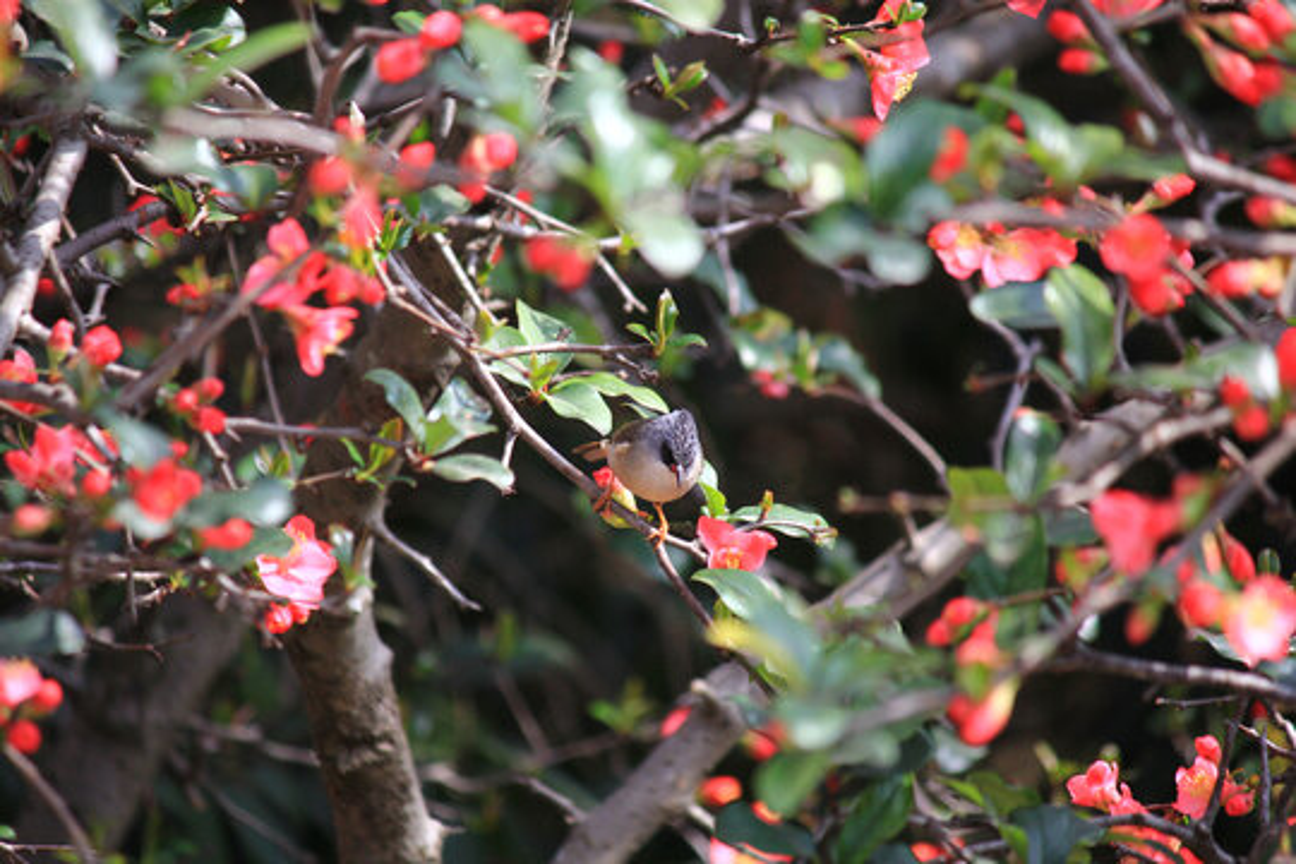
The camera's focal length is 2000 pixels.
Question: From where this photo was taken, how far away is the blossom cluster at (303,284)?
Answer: 73.9 cm

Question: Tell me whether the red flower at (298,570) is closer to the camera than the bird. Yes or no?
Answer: yes

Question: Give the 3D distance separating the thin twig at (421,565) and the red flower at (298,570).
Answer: 9.9 cm

